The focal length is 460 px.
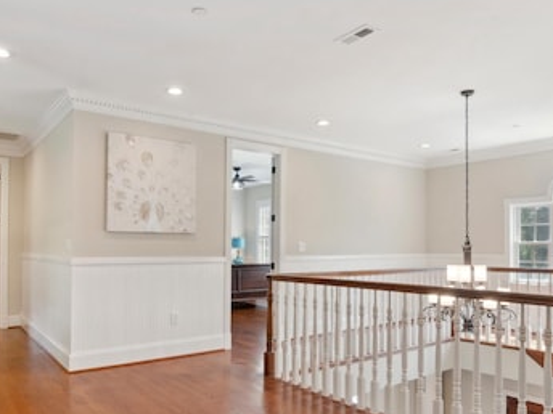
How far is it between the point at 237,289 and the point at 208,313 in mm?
3130

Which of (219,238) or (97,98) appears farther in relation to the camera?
(219,238)

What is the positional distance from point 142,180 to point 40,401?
226cm

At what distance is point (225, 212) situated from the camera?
5.30m

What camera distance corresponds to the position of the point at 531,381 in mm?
5260

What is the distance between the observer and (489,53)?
3687 millimetres

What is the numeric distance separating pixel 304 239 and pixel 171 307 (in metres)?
2.11

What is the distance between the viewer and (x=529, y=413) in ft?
18.6

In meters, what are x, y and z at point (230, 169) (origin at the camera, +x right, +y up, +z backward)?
(-0.56, 0.43, -5.48)

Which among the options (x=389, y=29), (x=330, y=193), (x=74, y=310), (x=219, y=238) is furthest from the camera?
(x=330, y=193)

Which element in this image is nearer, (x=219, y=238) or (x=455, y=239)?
(x=219, y=238)

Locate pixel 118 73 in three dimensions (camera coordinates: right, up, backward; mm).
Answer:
(-1319, 1097, -3849)

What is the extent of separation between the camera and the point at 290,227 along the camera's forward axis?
5.99 meters

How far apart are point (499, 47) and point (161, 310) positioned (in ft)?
12.3

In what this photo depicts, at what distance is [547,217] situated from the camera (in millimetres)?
6718

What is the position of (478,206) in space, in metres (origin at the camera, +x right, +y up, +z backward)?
(3.06, -0.02, -7.37)

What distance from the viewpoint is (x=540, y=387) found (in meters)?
5.41

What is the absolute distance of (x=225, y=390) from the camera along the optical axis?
3655 millimetres

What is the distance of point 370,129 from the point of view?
5.90 metres

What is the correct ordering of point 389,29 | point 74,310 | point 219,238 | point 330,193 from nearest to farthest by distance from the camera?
1. point 389,29
2. point 74,310
3. point 219,238
4. point 330,193

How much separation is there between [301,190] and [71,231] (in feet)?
9.80

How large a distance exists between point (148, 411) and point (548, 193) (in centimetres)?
600
